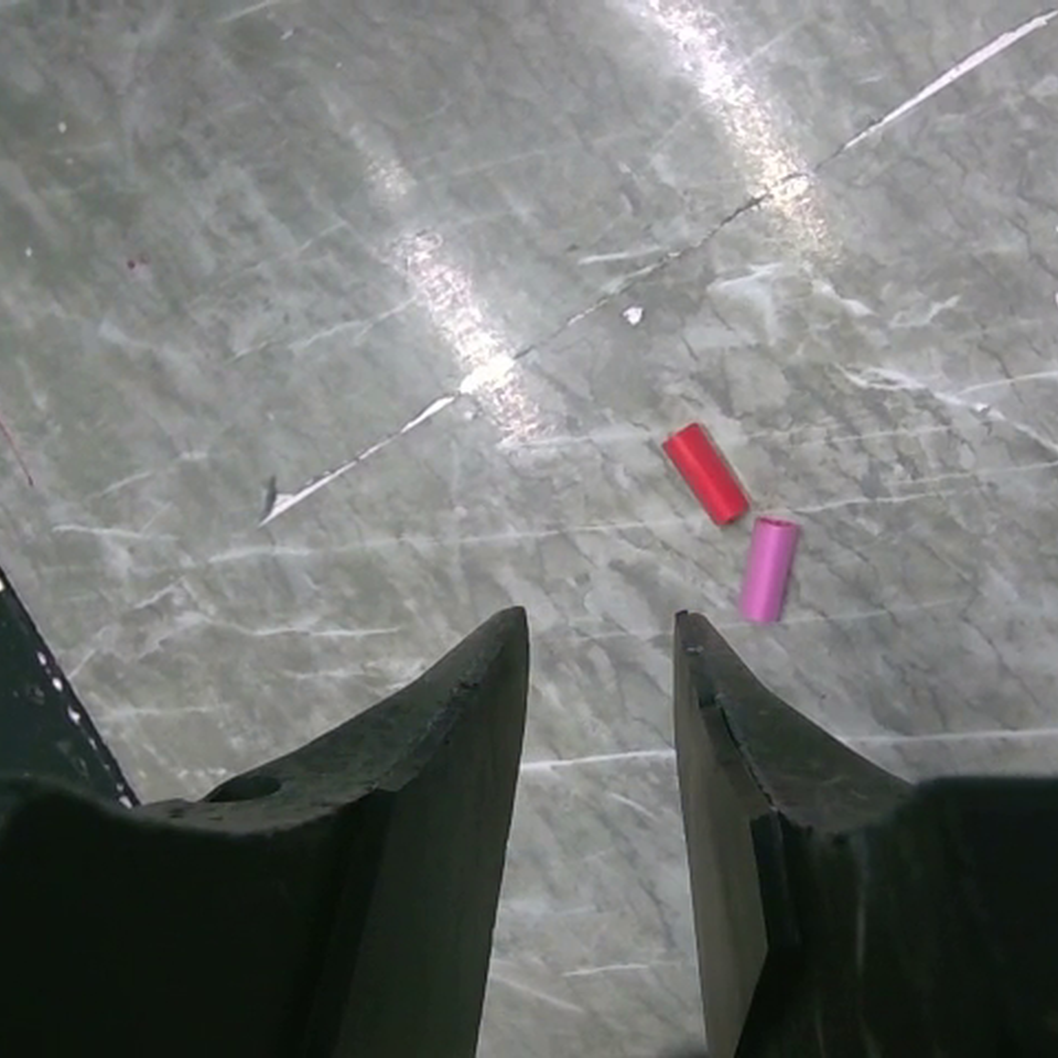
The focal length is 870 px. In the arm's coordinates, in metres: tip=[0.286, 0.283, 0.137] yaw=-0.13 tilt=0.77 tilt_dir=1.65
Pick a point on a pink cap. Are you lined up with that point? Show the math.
Pink cap: pixel (774, 538)
Spot straight below the gripper: (692, 535)
Offset right in the picture ≈ 0.025 m
Offset up in the picture ≈ 0.000 m
Picture right, in the arm's axes = (cos(yaw), sin(yaw)) = (cos(-0.13), sin(-0.13)) = (0.992, -0.130)
Picture up, in the arm's axes = (-sin(yaw), cos(yaw)) = (0.130, 0.992)
Move = offset right × picture right + offset up × picture up = 0.025 × (0.992, -0.130) + 0.000 × (0.130, 0.992) = (0.025, -0.003) m
Goal = tip + move = (0.286, 0.283) + (0.025, -0.003) = (0.311, 0.280) m
Distance to move = √(0.025² + (-0.003)²) = 0.025 m
Lined up (within 0.02 m)? 0.025 ≥ 0.02, so no
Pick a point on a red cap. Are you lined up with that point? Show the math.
Red cap: pixel (691, 450)
Spot straight below the gripper: (692, 535)
Offset right in the picture ≈ 0.001 m
Offset up in the picture ≈ 0.026 m
Picture right, in the arm's axes = (cos(yaw), sin(yaw)) = (cos(-0.13), sin(-0.13)) = (0.992, -0.130)
Picture up, in the arm's axes = (-sin(yaw), cos(yaw)) = (0.130, 0.992)
Move = offset right × picture right + offset up × picture up = 0.001 × (0.992, -0.130) + 0.026 × (0.130, 0.992) = (0.004, 0.026) m
Goal = tip + move = (0.286, 0.283) + (0.004, 0.026) = (0.290, 0.309) m
Distance to move = √(0.004² + 0.026²) = 0.026 m
Lined up (within 0.02 m)? 0.026 ≥ 0.02, so no
